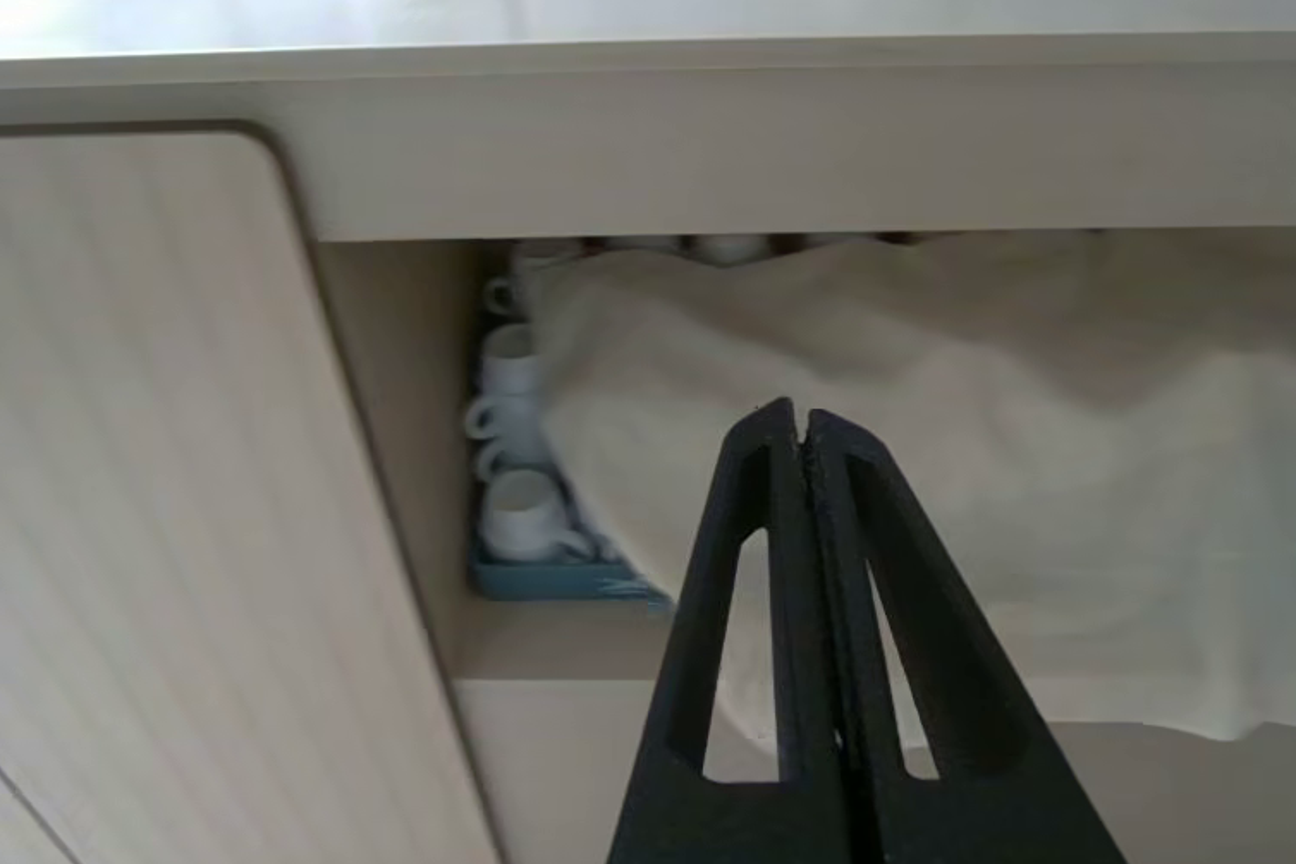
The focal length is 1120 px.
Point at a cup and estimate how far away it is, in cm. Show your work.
Pixel: (531, 535)
Edges: (537, 469), (537, 560)
Size in the image = 560 - 469 = 91 px
Physical size ≈ 7.3 cm
Distance from the camera = focal length × physical size / size in the image = 1120 × 7.3 / 91 = 89.8 cm
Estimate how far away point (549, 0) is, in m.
0.56
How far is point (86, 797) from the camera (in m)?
0.96
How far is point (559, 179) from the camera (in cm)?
56.6
